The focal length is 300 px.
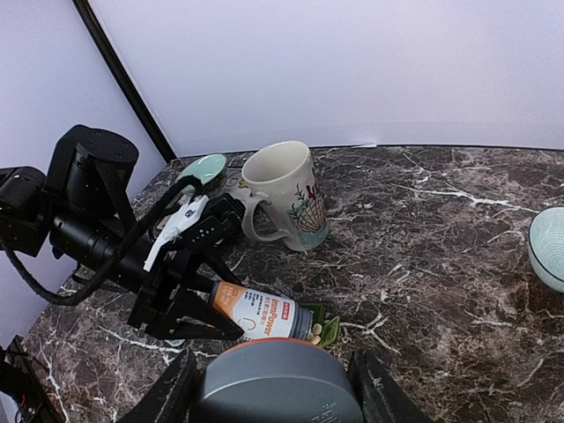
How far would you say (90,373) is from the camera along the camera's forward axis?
391 mm

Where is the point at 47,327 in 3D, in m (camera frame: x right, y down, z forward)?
(-0.516, 0.262, 0.519)

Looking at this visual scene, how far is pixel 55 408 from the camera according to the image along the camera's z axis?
348mm

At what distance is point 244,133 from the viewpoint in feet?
2.465

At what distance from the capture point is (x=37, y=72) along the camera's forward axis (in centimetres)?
56.0

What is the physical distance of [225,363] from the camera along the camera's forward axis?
0.251ft

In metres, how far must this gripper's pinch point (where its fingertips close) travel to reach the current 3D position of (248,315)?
0.184

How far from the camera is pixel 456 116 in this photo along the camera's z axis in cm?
47.2

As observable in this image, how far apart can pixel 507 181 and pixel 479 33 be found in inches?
9.57

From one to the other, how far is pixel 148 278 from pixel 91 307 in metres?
0.421

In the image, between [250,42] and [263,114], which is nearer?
[250,42]

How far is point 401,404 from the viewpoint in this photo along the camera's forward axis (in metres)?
0.059

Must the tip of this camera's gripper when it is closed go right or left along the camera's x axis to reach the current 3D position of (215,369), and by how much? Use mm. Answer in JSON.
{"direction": "left", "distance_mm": 17}

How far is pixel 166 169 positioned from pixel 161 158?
9.7 centimetres

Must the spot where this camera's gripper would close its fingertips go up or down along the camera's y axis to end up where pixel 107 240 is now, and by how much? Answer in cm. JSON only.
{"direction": "up", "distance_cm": 2.7}

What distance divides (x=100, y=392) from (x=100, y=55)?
855mm

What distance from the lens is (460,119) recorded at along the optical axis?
0.472m

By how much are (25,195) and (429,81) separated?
1.954 feet

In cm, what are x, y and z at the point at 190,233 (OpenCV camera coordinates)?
(-6.4, 1.7, 22.8)

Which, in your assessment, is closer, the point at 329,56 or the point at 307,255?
the point at 307,255

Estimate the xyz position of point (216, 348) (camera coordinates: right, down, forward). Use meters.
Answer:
(-0.075, 0.179, 0.364)

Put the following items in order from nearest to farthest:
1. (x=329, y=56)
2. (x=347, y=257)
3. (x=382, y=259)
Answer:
(x=382, y=259), (x=347, y=257), (x=329, y=56)

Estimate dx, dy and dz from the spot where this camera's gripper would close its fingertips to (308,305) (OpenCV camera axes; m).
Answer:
(0.043, 0.064, 0.270)

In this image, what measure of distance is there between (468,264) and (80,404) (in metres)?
0.602

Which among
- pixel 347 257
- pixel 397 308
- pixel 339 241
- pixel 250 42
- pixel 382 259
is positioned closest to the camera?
pixel 397 308

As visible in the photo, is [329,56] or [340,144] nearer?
[329,56]

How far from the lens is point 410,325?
297mm
